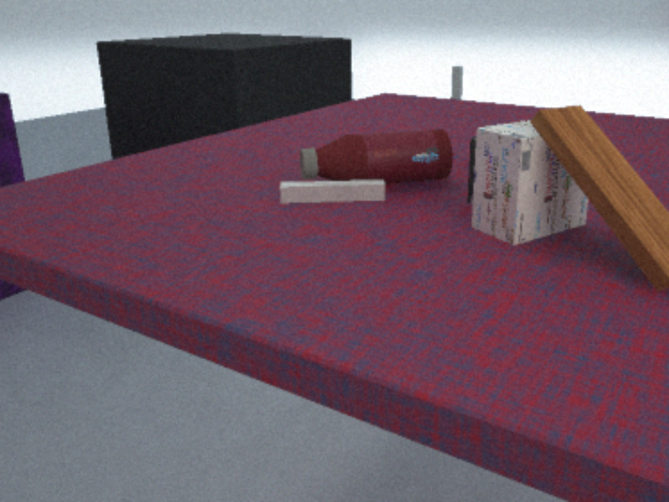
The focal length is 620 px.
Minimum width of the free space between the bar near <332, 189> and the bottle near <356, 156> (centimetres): 1
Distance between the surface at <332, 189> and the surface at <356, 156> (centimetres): 4
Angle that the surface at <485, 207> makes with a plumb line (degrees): 0
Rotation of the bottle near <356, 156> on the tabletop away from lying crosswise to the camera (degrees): 13
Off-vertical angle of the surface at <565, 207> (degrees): 0
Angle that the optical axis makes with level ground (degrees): 23
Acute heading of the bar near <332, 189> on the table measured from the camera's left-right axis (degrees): 2
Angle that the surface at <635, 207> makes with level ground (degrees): 37
